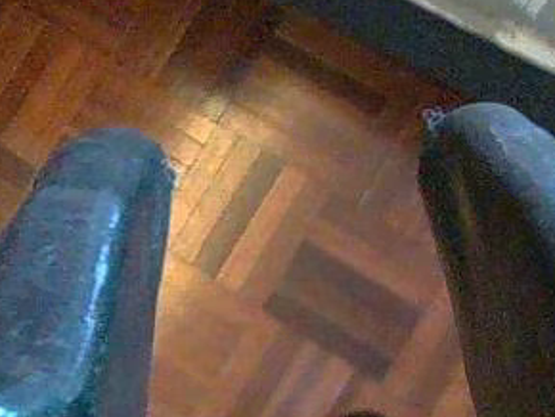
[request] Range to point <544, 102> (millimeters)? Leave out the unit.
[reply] 517
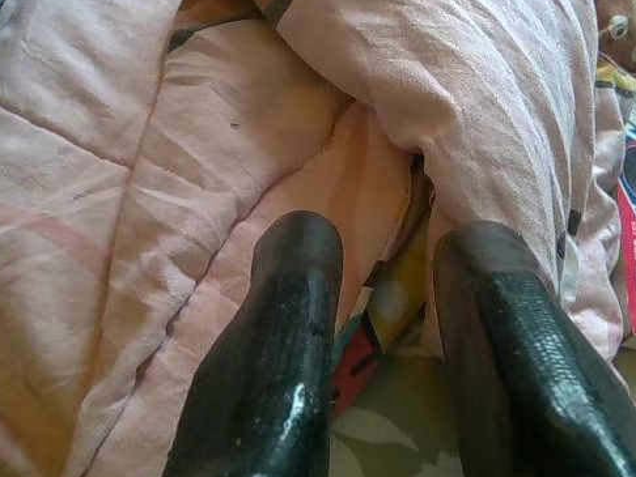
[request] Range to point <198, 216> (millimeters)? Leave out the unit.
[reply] 172
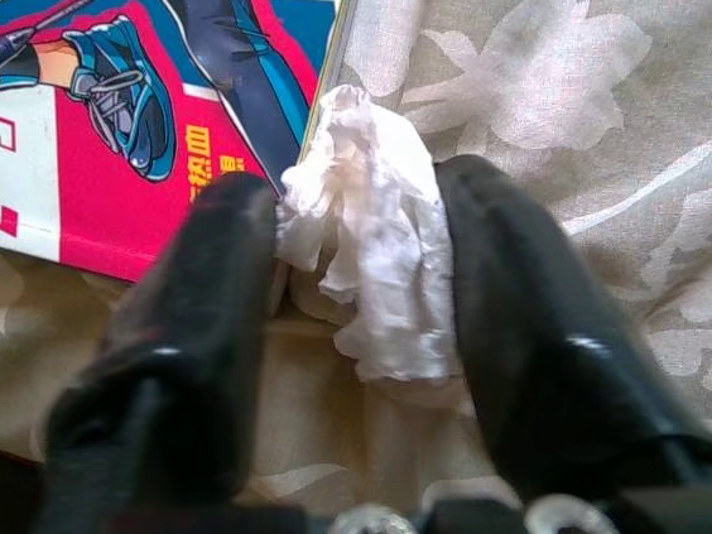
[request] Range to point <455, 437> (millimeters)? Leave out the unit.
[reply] 103
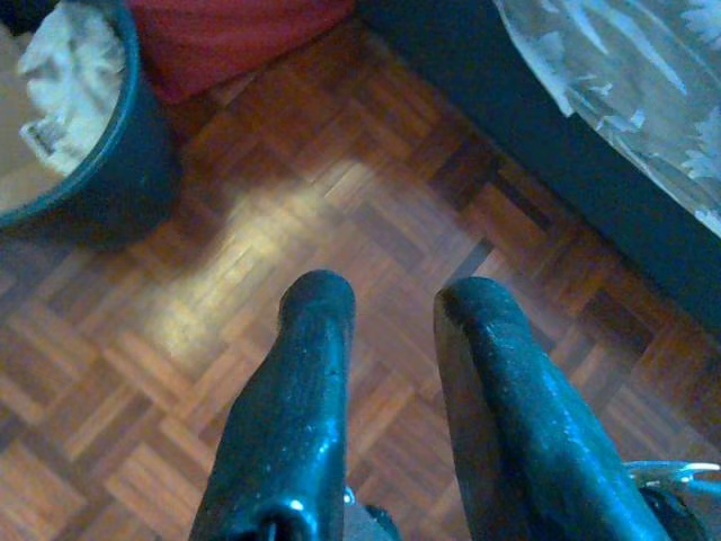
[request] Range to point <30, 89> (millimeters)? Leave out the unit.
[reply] 431
